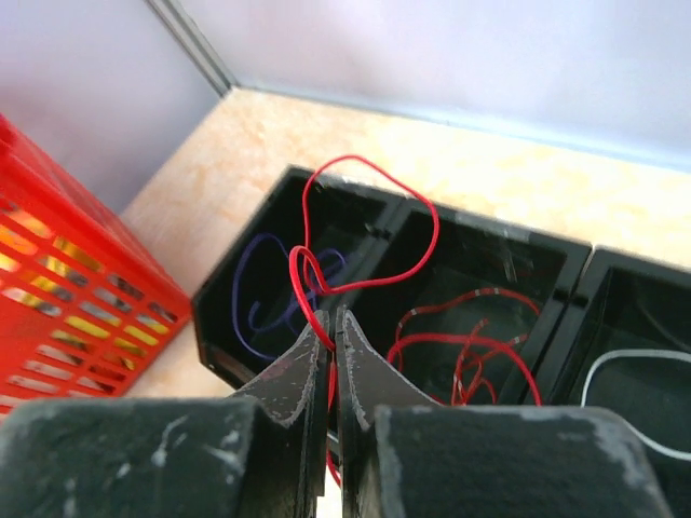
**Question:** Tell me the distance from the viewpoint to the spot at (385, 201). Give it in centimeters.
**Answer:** 30.1 centimeters

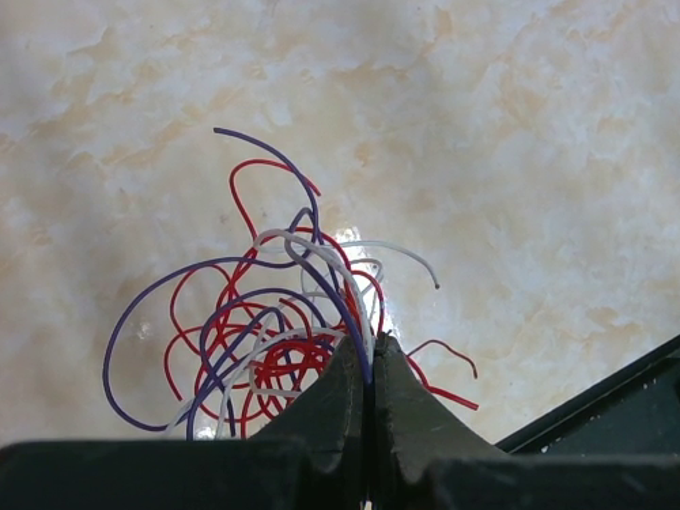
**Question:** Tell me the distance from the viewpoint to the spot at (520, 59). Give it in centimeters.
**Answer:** 38.0 centimeters

